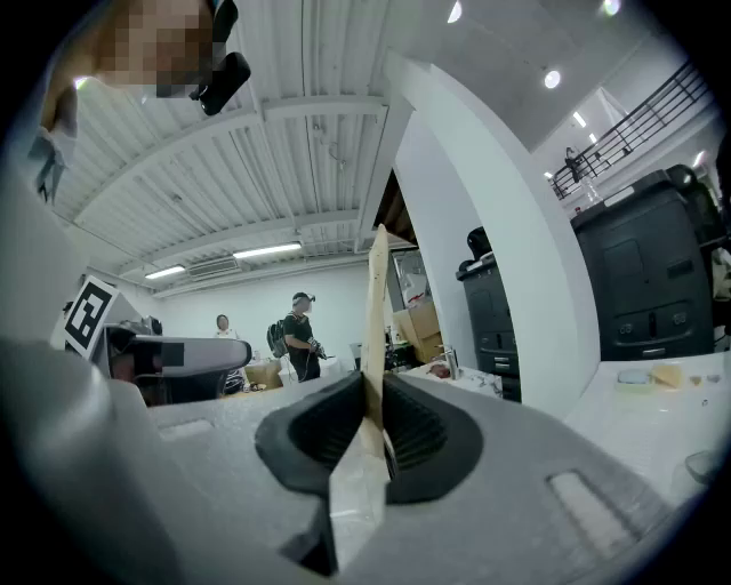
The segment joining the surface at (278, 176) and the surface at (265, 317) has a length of 302 cm.
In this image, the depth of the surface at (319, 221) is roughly 261 cm.
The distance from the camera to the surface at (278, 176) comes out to 161 cm.
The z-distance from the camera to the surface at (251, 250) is 258 cm.
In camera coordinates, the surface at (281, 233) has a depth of 293 cm.
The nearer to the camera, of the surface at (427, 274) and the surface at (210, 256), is the surface at (427, 274).
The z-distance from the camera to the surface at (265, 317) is 356 cm.
